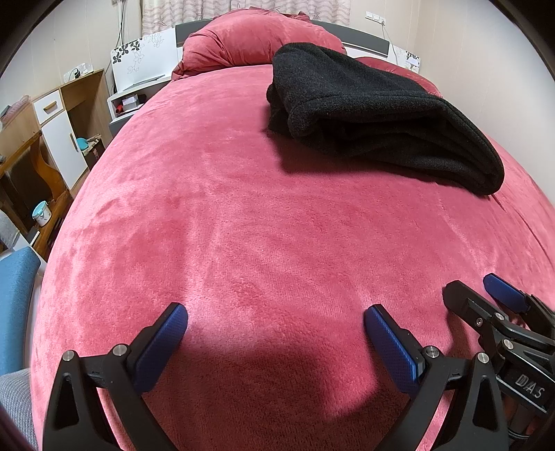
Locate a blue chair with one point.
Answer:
(14,302)

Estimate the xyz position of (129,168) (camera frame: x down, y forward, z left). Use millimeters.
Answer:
(-90, 207, 181)

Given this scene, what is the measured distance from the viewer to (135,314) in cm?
10.6

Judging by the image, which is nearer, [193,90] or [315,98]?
[315,98]

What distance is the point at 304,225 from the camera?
0.15 metres

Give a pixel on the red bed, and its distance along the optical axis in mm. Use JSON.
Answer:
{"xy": [243, 208], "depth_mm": 161}

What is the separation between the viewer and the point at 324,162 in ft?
0.65

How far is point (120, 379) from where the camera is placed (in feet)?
0.14

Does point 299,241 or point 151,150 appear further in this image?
point 151,150

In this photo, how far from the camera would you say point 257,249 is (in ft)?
0.45

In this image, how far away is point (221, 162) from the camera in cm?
19.7

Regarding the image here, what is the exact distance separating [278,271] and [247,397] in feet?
0.25

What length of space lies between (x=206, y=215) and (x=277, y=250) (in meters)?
0.06

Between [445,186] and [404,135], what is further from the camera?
[445,186]

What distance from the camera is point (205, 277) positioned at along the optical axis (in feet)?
0.41

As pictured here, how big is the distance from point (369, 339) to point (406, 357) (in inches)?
1.72

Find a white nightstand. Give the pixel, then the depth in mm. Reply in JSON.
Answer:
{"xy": [135, 90], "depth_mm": 1023}

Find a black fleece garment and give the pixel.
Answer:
(375, 115)

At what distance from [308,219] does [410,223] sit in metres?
0.09

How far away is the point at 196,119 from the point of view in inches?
10.79

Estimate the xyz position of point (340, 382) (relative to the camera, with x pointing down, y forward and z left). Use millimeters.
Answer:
(73, 89, -33)
